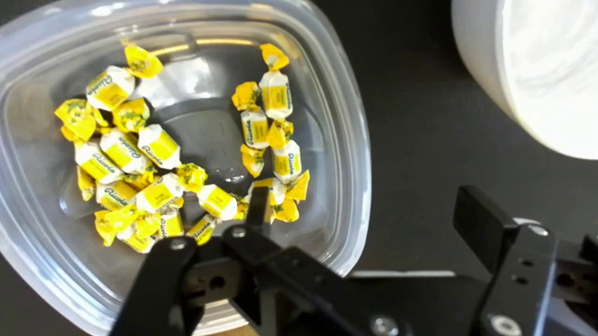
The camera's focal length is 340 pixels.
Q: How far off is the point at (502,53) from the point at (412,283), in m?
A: 0.10m
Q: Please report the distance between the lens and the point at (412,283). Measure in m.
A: 0.09m
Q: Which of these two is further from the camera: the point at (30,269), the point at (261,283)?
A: the point at (30,269)
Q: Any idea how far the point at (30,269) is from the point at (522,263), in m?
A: 0.22m
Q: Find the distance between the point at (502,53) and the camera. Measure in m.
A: 0.14m
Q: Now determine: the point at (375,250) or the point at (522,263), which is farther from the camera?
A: the point at (375,250)
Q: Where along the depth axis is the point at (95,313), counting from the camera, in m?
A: 0.19m
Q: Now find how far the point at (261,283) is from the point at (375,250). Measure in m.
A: 0.19m
